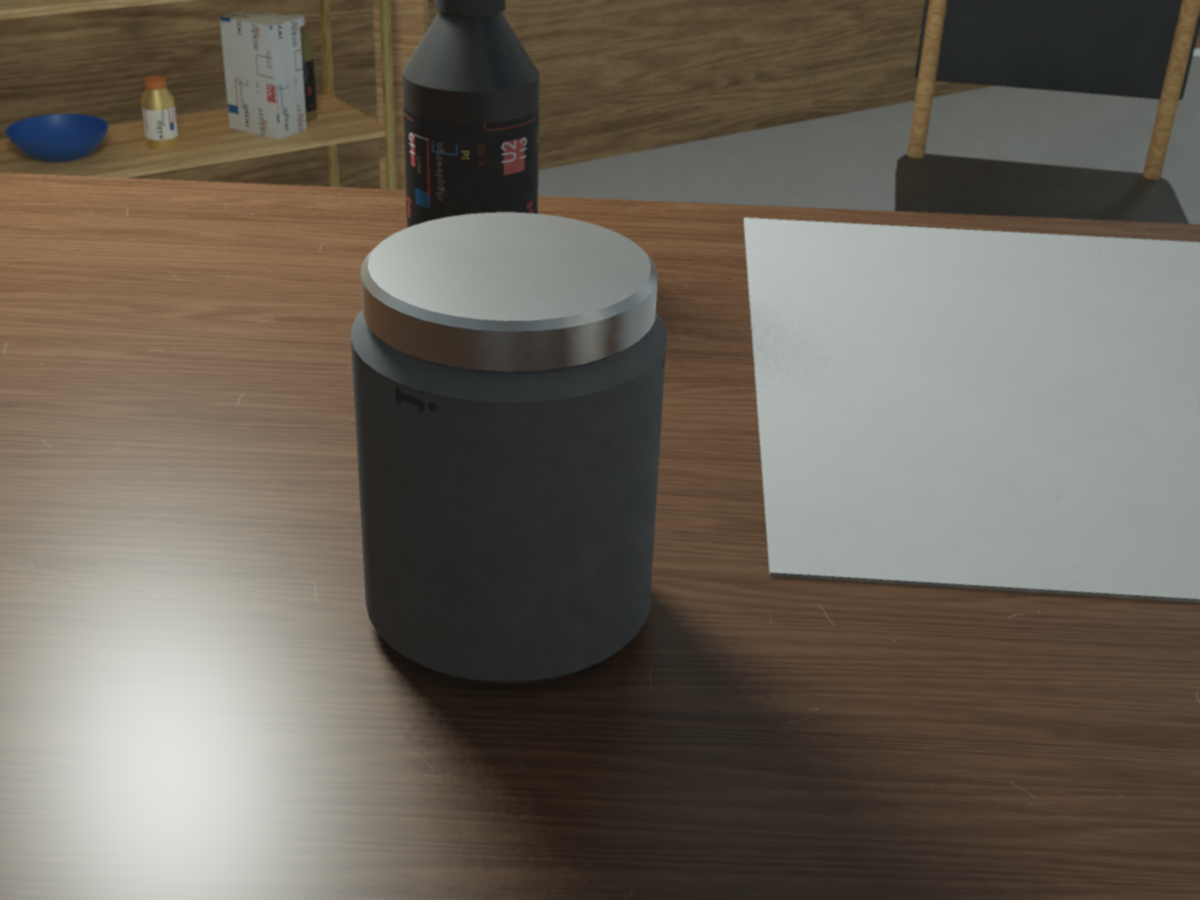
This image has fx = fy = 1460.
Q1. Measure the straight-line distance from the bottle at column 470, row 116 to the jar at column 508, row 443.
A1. 28.4 cm

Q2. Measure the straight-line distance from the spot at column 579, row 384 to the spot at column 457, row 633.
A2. 8.2 cm

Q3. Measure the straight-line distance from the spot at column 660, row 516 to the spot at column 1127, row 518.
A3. 16.3 cm

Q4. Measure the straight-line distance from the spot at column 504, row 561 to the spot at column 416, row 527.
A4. 2.6 cm

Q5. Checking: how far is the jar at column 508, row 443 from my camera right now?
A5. 37.2 cm

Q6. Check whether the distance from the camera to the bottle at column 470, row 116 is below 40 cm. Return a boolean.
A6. false

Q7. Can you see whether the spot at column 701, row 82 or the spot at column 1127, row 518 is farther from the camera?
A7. the spot at column 701, row 82

